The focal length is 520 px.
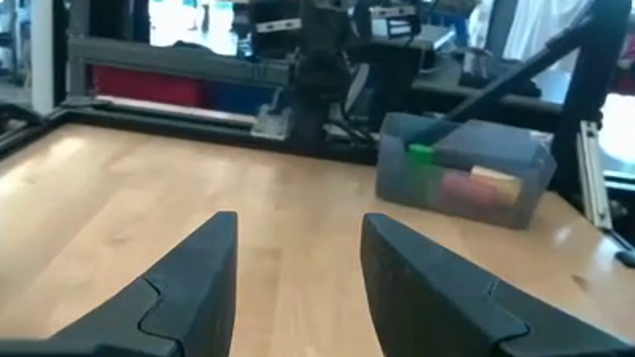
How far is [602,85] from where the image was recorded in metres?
0.77

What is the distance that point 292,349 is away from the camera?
36.8cm

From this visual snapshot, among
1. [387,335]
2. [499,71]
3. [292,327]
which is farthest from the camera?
[499,71]

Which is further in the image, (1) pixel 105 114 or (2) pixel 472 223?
(1) pixel 105 114

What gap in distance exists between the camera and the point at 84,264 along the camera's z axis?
1.365ft

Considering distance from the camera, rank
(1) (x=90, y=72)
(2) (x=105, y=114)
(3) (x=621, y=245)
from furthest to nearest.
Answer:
(1) (x=90, y=72) > (2) (x=105, y=114) > (3) (x=621, y=245)

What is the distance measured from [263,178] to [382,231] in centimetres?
56.6

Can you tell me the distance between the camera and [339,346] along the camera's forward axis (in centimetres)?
38.1

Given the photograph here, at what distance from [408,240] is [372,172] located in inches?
25.81

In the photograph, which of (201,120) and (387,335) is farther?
(201,120)

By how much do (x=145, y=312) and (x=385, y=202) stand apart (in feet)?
1.97

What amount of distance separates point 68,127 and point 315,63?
0.37 m

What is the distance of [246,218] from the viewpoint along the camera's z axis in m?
0.54

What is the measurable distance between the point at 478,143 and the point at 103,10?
8.680 ft

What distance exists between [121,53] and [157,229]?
2.52 meters

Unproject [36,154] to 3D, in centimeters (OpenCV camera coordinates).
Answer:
(-35.1, -2.9, 60.9)

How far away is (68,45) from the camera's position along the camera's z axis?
267.9cm

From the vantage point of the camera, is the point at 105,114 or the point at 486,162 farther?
the point at 105,114

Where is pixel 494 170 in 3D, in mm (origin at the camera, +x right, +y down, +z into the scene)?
(202, -10, 632)

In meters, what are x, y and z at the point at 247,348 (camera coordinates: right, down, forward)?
(-0.049, 0.117, 0.361)

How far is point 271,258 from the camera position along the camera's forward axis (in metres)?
0.48

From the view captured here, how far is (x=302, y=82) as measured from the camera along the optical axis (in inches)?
29.09

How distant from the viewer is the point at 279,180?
66.0cm
